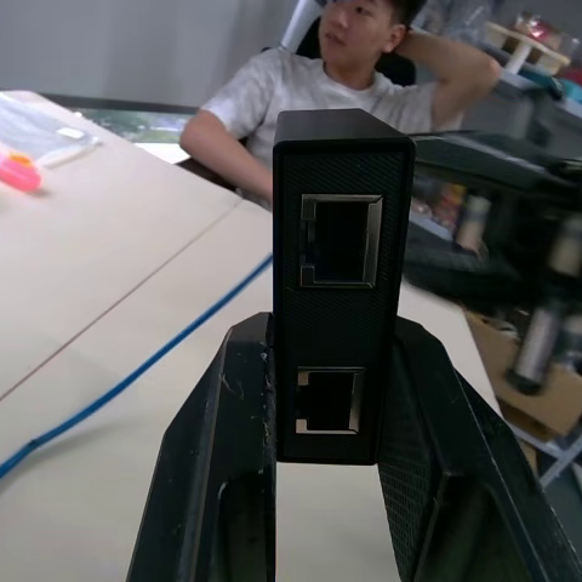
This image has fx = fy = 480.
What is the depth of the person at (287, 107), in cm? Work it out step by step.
True size ~ 55.7 cm
Endpoints: (185, 149), (453, 40)
Size in the image = sqrt((453 - 185)**2 + (149 - 40)**2) = 289 px
Distance = focal length * true size / size in the image = 480 * 55.7 / 289 = 92.5 cm
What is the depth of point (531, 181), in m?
0.136
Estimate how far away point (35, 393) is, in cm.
25.6
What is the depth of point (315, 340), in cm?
8.1
